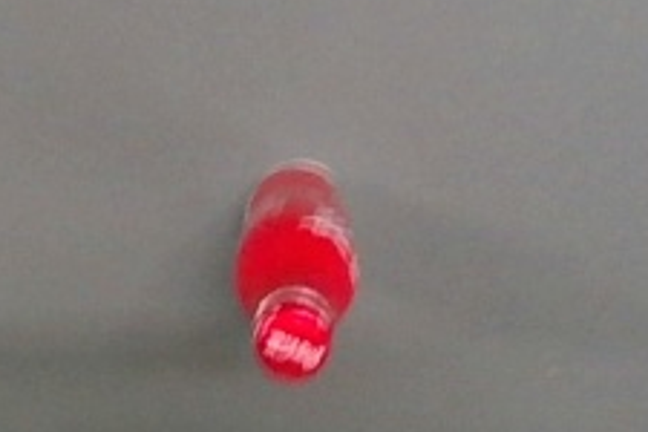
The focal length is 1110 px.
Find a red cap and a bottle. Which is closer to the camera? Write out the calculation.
Red cap: at (289, 324), depth ~ 38.9 cm
Bottle: at (295, 260), depth ~ 43.1 cm
Depths: 38.9 < 43.1
Answer: red cap
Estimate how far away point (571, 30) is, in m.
0.547
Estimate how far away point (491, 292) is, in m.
0.572
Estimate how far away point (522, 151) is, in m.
0.559
